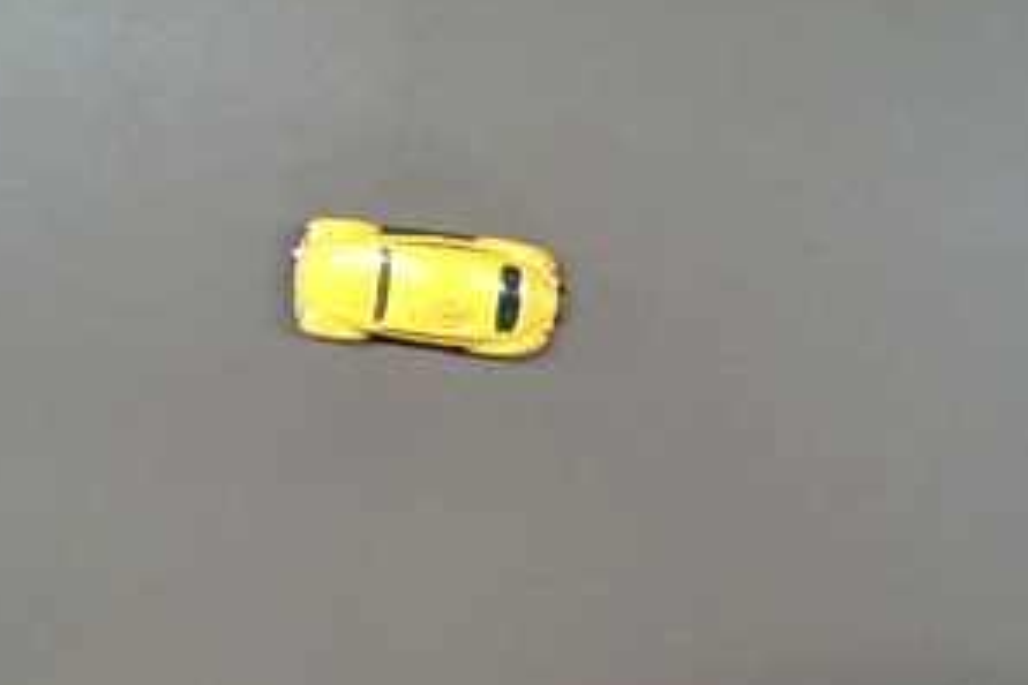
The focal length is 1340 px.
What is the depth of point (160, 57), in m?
0.546
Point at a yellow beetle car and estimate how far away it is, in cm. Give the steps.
Pixel: (479, 295)
Endpoints: (296, 274), (558, 301)
Size in the image = sqrt((558 - 296)^2 + (301 - 274)^2) = 263 px
True size ≈ 10.4 cm
Depth = focal length * true size / size in the image = 1340 * 10.4 / 263 = 53.0 cm
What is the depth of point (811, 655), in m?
0.574
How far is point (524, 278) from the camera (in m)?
0.526
